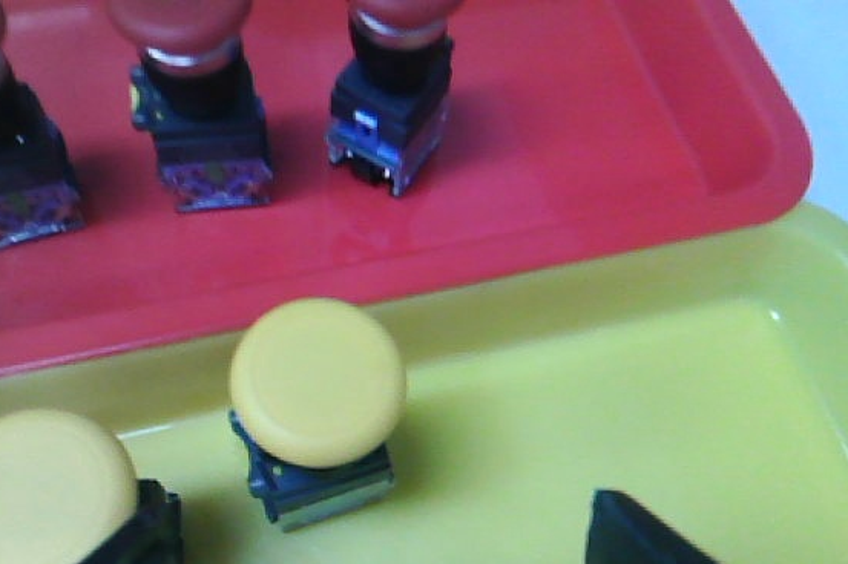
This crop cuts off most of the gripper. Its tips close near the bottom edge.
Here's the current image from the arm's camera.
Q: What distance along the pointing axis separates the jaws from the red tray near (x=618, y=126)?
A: 8.5 inches
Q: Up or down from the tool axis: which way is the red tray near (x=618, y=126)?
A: Up
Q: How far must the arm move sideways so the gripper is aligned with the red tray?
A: 3.6 inches to the right
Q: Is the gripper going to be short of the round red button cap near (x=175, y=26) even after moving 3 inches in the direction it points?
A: Yes
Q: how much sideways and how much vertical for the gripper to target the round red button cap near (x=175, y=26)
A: 2.2 inches to the left, 3.2 inches up
